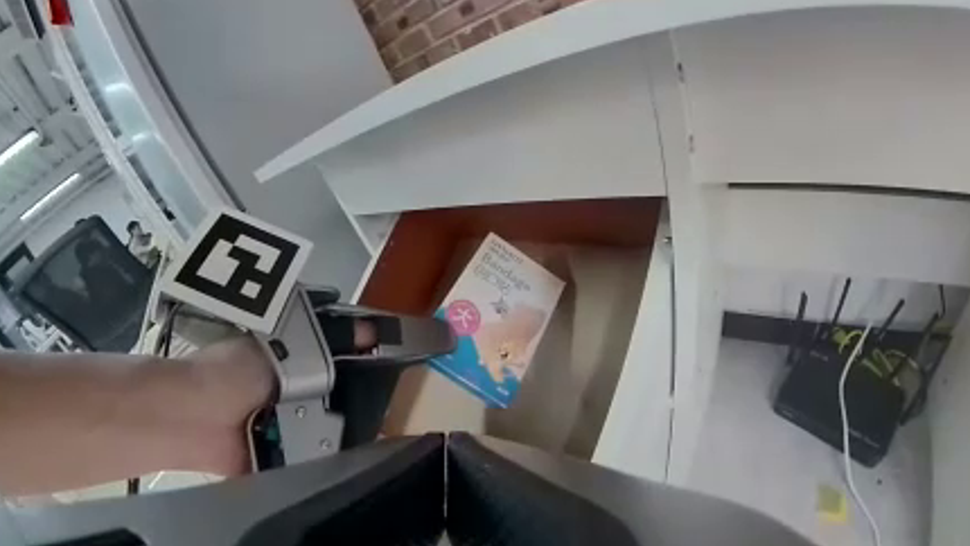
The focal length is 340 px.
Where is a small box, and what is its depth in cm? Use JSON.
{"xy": [501, 303], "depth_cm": 28.7}
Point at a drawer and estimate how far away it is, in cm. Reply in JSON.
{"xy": [596, 244], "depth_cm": 31.7}
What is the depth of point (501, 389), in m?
0.262
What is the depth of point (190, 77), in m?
0.476
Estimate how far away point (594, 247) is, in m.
0.319
